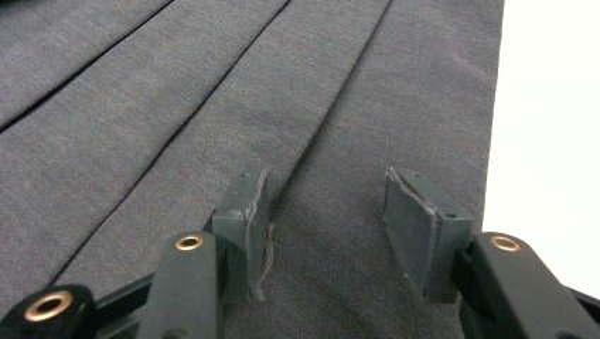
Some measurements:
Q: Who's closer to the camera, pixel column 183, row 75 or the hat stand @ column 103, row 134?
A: Not in frame.
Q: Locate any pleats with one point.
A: column 326, row 212
